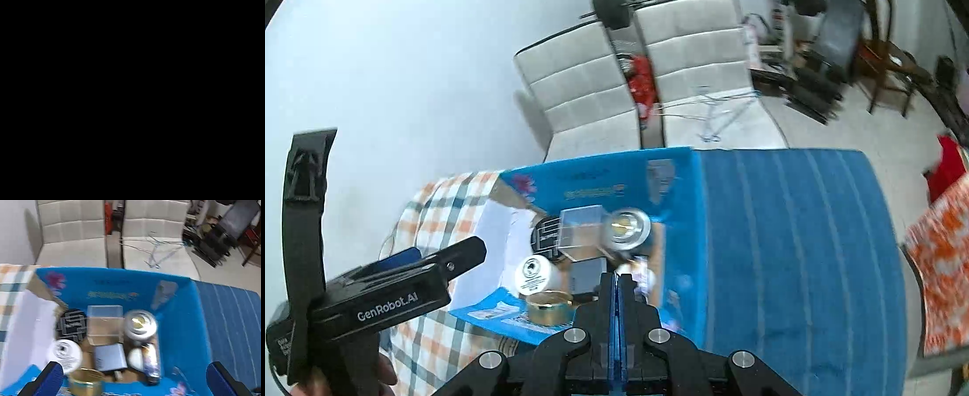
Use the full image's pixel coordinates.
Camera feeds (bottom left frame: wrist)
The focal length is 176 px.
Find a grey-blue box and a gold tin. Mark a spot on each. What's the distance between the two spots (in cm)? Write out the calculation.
Grey-blue box: at (110, 358), depth ≈ 33.1 cm
Gold tin: at (86, 384), depth ≈ 25.6 cm
Difference across the image ≈ 3.9 cm
Depth difference = 33.1 − 25.6 = 7.5 cm
Distance = √(difference across the image² + depth difference²) = √(3.9² + 7.5²) = 8.5 cm
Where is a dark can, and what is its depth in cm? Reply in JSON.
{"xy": [151, 362], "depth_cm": 32.5}
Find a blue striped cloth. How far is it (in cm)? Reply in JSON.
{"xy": [232, 317], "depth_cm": 46.1}
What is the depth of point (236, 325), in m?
0.447
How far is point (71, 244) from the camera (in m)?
0.981
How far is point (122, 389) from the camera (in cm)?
30.1
